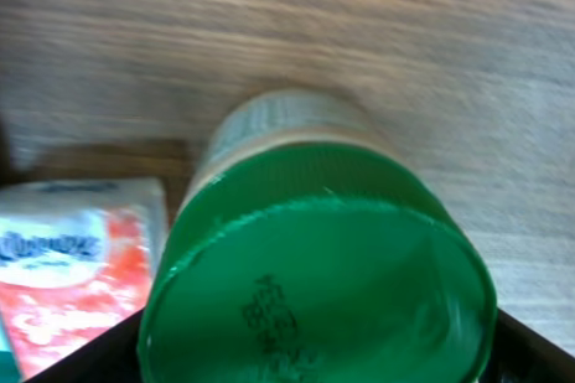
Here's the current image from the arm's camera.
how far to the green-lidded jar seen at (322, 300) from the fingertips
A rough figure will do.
3 cm
